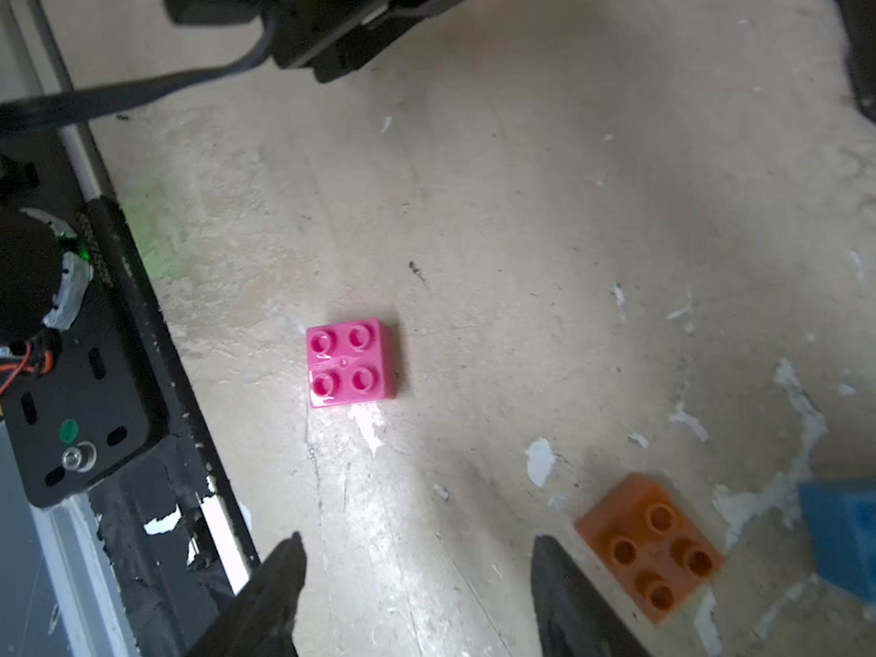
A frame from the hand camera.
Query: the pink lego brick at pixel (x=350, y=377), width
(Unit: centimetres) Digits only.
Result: 3.3
